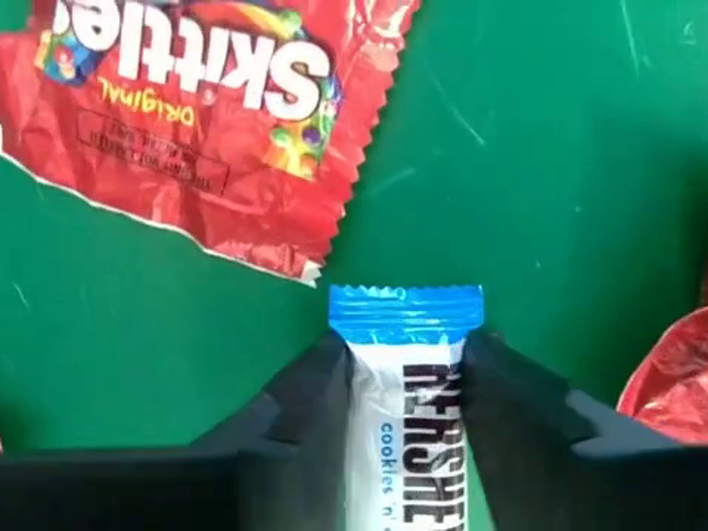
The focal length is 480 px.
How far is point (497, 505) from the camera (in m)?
0.083
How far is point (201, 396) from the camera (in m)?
0.110
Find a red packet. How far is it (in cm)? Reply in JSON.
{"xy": [186, 109], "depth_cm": 9.3}
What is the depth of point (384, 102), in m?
0.094
